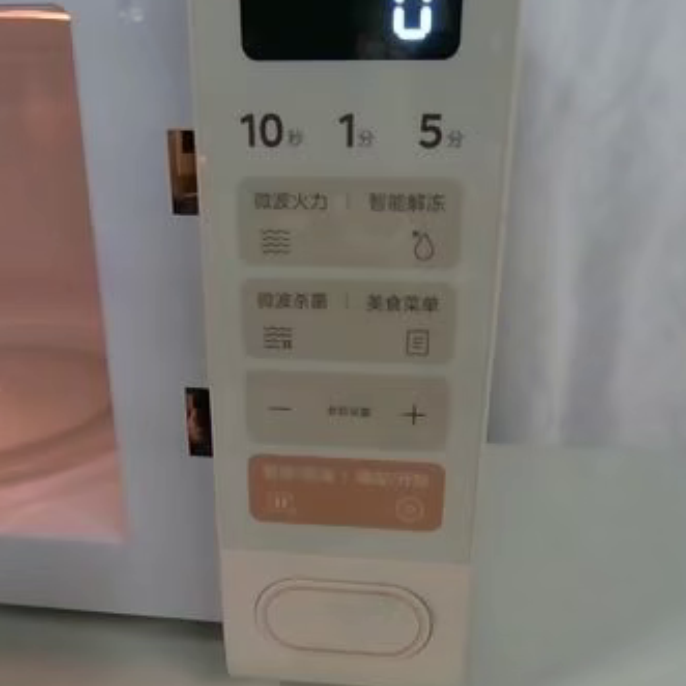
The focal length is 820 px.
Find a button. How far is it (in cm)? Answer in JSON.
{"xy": [345, 618], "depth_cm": 26.4}
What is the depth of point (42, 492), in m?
0.33
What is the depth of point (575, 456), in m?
0.47
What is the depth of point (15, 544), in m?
0.30
